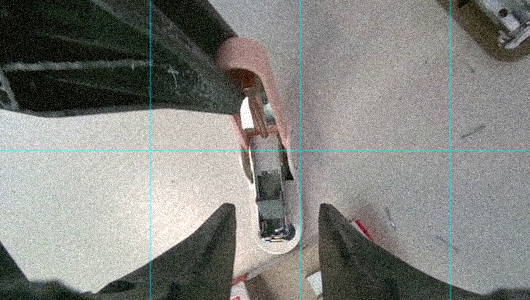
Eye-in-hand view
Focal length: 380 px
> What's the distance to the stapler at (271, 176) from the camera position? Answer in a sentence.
Seen from the camera, the stapler at (271, 176) lies at a depth of 0.192 meters.
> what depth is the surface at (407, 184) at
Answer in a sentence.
In camera coordinates, the surface at (407, 184) has a depth of 0.193 meters.
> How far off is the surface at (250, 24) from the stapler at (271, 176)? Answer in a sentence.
The stapler at (271, 176) and the surface at (250, 24) sit about 0.091 meters from each other.
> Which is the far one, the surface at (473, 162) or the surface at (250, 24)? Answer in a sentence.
Seen from the camera, of the surface at (473, 162) and the surface at (250, 24) the further one is the surface at (250, 24).
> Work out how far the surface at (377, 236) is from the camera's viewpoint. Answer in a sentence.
The surface at (377, 236) sits 0.195 meters from the camera.
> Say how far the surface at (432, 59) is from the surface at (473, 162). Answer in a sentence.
The surface at (473, 162) lies at a distance from the surface at (432, 59) of about 0.057 meters.
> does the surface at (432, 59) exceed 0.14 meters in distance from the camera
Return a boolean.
True
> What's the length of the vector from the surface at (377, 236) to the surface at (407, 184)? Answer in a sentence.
The real-world distance between the surface at (377, 236) and the surface at (407, 184) is approximately 0.032 meters.
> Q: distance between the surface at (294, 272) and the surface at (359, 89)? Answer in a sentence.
The segment joining the surface at (294, 272) and the surface at (359, 89) has a length of 0.105 meters.
